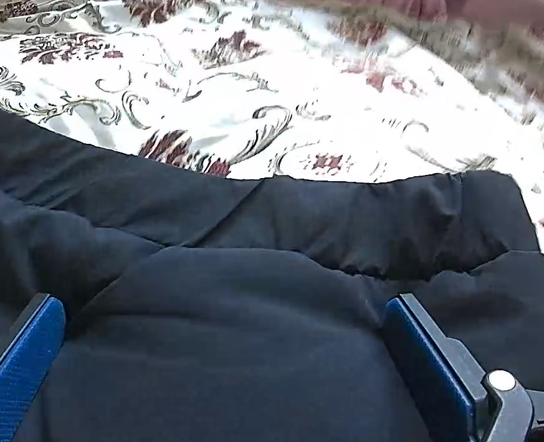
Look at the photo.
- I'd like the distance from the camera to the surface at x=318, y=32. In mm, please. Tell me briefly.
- Estimated at 680mm.
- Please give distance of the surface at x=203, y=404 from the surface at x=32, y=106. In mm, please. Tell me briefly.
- Roughly 432mm.
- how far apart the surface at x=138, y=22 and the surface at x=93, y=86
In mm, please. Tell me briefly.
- approx 330mm
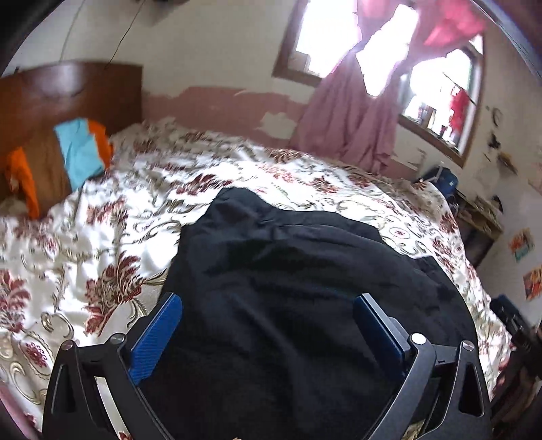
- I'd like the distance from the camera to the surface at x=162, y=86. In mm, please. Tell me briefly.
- Estimated at 1042mm.
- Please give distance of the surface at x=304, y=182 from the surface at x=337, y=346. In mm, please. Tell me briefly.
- Roughly 598mm.
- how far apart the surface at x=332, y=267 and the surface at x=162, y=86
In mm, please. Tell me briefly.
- approx 1575mm
